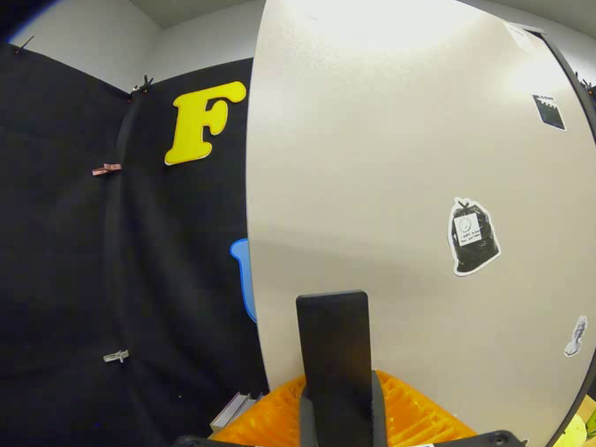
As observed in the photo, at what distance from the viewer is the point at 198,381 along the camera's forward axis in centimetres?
71.7

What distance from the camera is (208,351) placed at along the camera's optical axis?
0.730 metres

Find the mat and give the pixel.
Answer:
(423, 420)

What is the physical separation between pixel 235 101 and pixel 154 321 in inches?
31.65

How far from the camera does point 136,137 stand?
88.0 cm

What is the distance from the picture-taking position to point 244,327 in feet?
2.384

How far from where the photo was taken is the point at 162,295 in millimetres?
772

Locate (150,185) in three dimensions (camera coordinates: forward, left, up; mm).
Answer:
(840, 476, 149)

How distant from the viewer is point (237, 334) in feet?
2.382

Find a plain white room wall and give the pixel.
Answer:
(92,31)

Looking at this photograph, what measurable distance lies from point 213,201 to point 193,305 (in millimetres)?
335

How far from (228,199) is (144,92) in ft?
2.259

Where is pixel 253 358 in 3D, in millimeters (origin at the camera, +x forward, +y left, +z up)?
(708, 135, -415)

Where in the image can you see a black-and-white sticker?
(474, 237)

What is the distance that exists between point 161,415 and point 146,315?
1.262 feet

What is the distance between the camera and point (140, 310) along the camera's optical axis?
2.541ft

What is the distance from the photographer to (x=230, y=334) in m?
0.729
